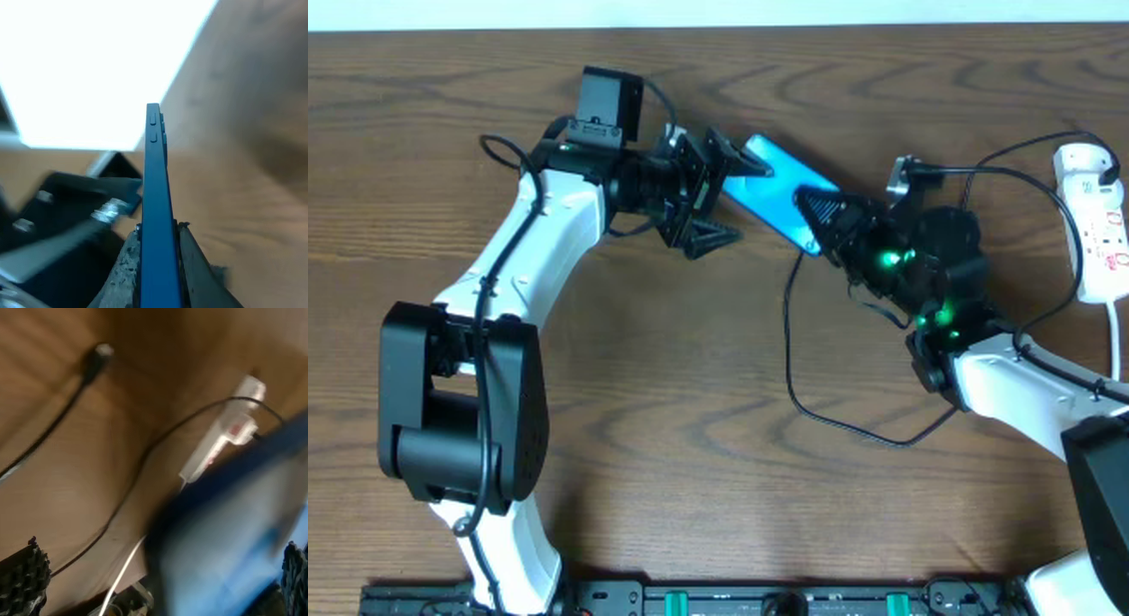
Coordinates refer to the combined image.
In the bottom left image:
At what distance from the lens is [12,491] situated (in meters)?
0.231

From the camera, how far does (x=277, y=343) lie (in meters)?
0.481

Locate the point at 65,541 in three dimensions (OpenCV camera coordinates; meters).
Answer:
(-0.104, 0.094, 0.352)

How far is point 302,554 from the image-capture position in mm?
90

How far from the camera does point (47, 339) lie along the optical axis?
17.3 cm

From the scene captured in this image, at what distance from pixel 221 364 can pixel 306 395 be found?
0.564 m

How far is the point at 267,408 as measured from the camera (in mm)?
725

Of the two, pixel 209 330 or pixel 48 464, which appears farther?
pixel 209 330

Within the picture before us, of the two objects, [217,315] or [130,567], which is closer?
[217,315]

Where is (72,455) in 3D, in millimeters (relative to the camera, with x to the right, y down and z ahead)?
(-71, -6, 259)

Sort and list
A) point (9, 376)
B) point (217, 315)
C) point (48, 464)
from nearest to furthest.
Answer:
point (9, 376), point (48, 464), point (217, 315)

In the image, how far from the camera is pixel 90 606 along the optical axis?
2.006 ft

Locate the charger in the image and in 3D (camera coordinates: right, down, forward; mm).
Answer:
(14,465), at (-101, 2, 216)

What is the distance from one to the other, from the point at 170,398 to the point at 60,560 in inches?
9.51

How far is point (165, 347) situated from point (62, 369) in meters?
0.105

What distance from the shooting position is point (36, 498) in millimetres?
259

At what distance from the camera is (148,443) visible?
35.1cm

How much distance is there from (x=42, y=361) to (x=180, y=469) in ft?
1.147
